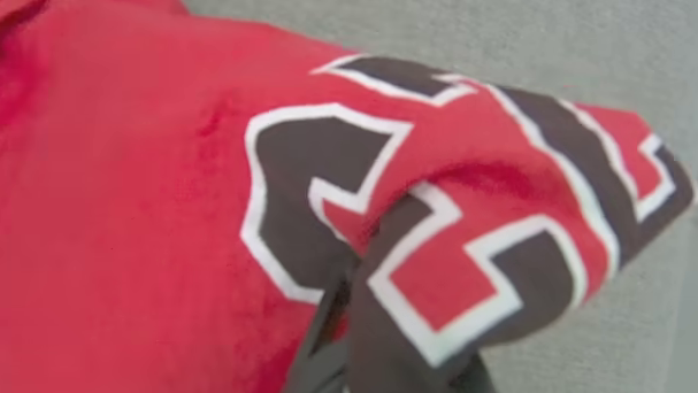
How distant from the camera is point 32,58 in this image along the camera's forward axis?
171mm

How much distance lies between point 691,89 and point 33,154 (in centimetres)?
28.5

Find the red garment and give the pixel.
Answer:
(24, 209)

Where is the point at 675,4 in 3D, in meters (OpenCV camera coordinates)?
(0.166, -0.098, 0.283)

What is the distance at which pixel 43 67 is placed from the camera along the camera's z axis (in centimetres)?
17.0

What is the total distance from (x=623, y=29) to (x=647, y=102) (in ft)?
0.12

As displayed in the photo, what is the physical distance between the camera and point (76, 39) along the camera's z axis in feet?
0.56

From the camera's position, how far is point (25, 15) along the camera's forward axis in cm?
17.4

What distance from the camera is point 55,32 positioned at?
171 mm

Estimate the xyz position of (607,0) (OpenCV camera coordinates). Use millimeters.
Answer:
(123, -94, 268)

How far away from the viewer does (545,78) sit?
247 mm

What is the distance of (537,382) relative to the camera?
0.743 feet

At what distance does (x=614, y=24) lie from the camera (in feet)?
0.87
